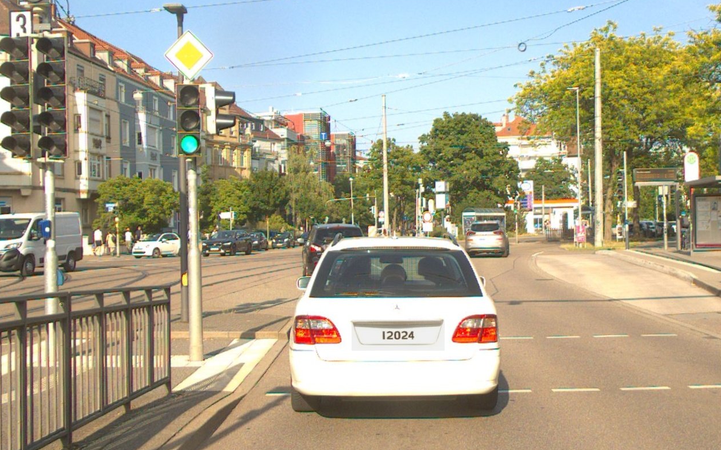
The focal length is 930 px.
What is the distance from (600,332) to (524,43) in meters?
29.6

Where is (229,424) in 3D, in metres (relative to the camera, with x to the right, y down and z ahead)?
(-1.04, 1.51, 7.46)

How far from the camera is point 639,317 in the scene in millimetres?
15366

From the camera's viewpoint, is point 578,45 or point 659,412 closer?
point 659,412

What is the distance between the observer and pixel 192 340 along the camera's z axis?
42.5 feet

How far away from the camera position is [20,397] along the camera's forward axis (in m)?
5.18

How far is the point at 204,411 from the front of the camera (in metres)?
7.66

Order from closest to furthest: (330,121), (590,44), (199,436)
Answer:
(199,436)
(330,121)
(590,44)

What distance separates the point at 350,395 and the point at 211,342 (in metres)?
6.23

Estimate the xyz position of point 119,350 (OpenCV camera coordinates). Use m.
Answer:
(-1.83, 0.91, 7.18)

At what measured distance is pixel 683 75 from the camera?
126 feet

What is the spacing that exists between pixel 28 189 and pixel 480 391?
6169cm

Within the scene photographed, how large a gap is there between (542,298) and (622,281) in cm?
430

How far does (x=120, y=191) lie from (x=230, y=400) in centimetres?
6315

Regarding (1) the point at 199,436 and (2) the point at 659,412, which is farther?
(2) the point at 659,412

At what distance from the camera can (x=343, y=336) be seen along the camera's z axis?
687 centimetres

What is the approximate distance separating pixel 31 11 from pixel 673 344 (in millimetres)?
8919

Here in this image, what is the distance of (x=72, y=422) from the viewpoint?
601cm

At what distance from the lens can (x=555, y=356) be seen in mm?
11268

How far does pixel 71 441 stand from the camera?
5932mm

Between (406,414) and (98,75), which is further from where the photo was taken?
(98,75)

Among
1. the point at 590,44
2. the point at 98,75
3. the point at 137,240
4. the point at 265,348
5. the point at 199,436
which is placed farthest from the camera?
the point at 98,75

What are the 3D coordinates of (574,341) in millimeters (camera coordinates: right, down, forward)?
(2926, 1521, 12577)
